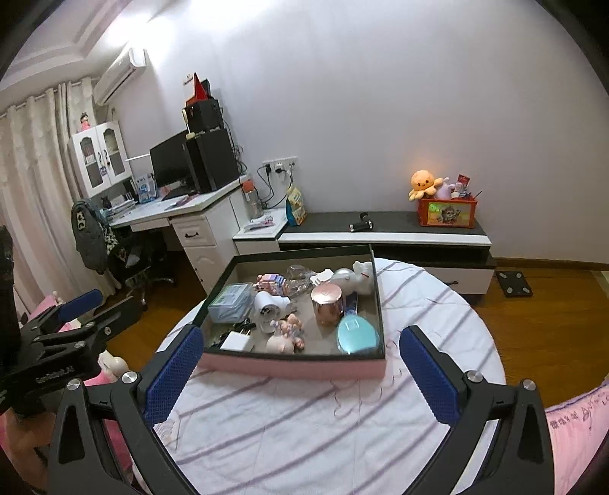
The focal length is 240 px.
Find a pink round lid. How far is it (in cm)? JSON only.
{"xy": [326, 293], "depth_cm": 33.8}
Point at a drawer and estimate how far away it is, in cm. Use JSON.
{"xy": [193, 231], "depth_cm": 125.9}
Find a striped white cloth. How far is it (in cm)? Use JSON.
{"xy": [252, 435], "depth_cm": 22.1}
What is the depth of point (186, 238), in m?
1.310
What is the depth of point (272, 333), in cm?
35.8
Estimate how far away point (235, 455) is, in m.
0.198
